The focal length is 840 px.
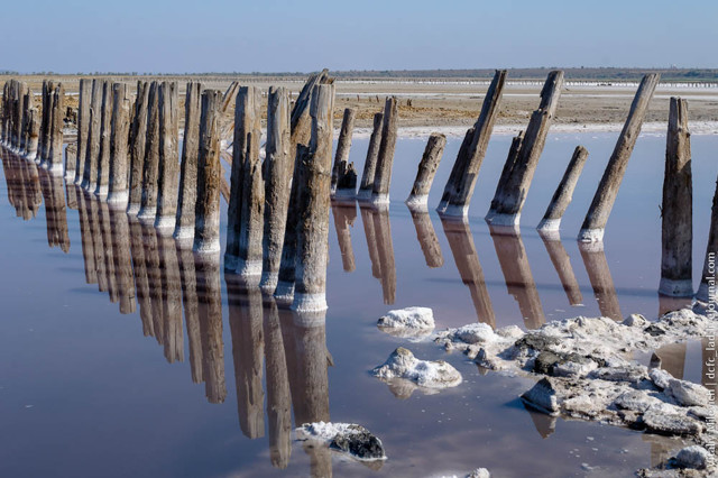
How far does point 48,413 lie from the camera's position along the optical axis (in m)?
5.96

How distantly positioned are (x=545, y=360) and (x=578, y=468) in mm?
1588

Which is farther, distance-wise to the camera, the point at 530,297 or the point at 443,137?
the point at 443,137

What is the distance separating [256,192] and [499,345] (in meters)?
3.41

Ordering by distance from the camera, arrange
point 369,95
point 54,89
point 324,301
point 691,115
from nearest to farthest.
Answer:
point 324,301
point 54,89
point 691,115
point 369,95

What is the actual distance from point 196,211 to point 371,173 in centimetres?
572

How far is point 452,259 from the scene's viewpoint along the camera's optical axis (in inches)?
436

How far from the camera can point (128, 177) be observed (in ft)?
50.9

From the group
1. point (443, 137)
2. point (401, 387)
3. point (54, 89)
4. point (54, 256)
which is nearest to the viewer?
point (401, 387)

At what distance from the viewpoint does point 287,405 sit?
623 cm

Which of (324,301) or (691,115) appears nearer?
(324,301)

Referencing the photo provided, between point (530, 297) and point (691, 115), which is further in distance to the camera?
point (691, 115)

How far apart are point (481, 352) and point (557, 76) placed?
6726 millimetres

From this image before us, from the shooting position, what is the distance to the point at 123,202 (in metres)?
14.6

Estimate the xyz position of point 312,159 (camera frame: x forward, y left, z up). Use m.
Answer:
(7.88, 0.44, 0.74)

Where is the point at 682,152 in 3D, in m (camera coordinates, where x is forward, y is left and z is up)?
(8.88, -3.41, 0.92)

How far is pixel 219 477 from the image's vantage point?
16.7 feet

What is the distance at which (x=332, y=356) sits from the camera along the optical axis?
23.7ft

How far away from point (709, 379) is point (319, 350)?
3.20 meters

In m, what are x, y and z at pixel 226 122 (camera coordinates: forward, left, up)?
(24.36, 3.84, 3.36)

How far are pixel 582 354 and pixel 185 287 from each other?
4.46 m

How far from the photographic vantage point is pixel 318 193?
789 cm

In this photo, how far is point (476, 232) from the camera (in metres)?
12.7
